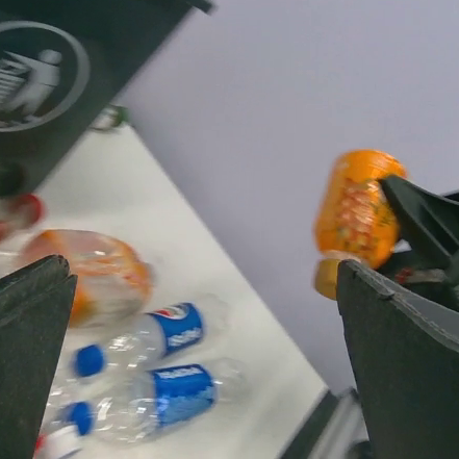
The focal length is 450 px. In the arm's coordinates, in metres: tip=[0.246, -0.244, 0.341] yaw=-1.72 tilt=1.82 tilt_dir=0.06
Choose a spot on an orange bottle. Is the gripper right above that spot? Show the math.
Orange bottle: at (356, 224)
Spot straight below the gripper: left of the image
Offset right in the image ≈ 0.143 m
Offset up in the image ≈ 0.170 m
Image right, in the arm's axes = (cos(yaw), sin(yaw)) = (cos(-1.72), sin(-1.72)) = (-0.149, -0.989)
Image up, in the arm's axes = (-sin(yaw), cos(yaw)) = (0.989, -0.149)
Move = offset right × image right + offset up × image up = 0.143 × (-0.149, -0.989) + 0.170 × (0.989, -0.149) = (0.147, -0.167) m
Target = tip + move = (0.246, -0.244) + (0.147, -0.167) = (0.393, -0.411) m
Distance to move = √(0.147² + (-0.167)²) = 0.222 m
Lined up (within 0.02 m)? 0.222 ≥ 0.02, so no
